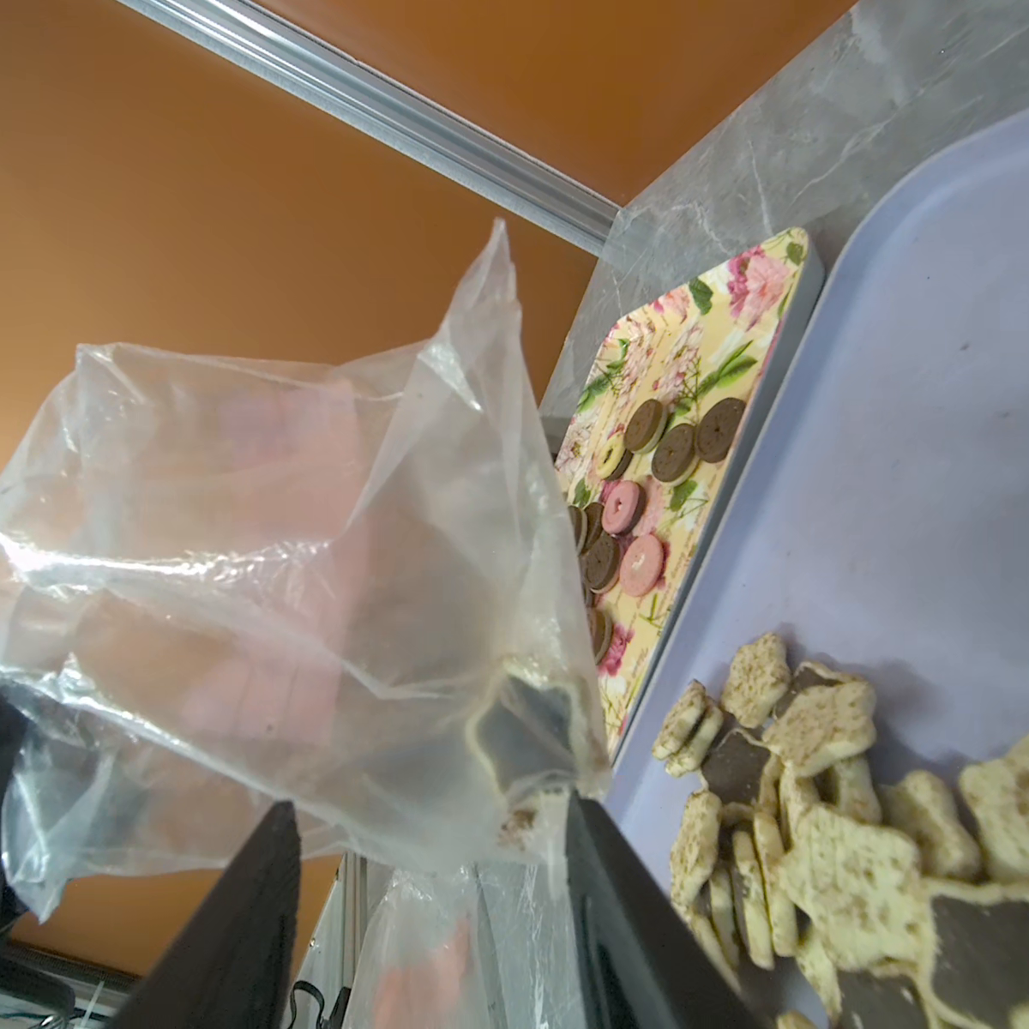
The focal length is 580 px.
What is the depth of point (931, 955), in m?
0.12
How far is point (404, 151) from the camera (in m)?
0.65
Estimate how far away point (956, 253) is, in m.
0.19
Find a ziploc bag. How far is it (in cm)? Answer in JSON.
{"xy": [265, 594], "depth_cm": 11.4}
